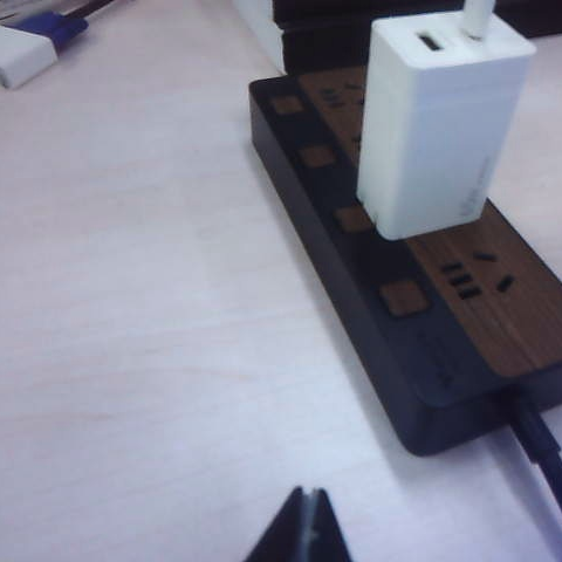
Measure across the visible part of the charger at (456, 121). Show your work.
Physical size ≈ 4.9 cm
Endpoints: (364, 112), (508, 127)
Apparent size = √((508 - 364)² + (127 - 112)²) = 145 px
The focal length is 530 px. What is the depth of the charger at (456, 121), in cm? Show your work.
Distance from the camera = focal length × physical size / apparent size = 530 × 4.9 / 145 = 17.9 cm
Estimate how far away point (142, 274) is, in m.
0.221
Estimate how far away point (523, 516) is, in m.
0.167
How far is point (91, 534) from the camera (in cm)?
15.6
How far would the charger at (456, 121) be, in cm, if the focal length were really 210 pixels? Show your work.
Distance from the camera = focal length × physical size / apparent size = 210 × 4.9 / 145 = 7.1 cm
